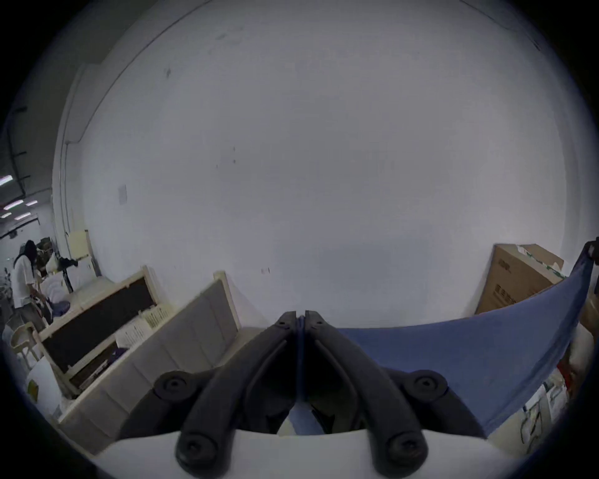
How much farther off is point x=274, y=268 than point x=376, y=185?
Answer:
0.208 m.
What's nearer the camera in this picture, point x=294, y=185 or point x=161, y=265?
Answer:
Pretty sure it's point x=294, y=185.
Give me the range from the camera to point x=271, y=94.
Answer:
The depth is 0.601 m.
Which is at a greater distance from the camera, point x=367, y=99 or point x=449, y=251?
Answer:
That's point x=449, y=251.
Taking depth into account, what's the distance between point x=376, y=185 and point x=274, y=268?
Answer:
They're about 0.590 m apart.
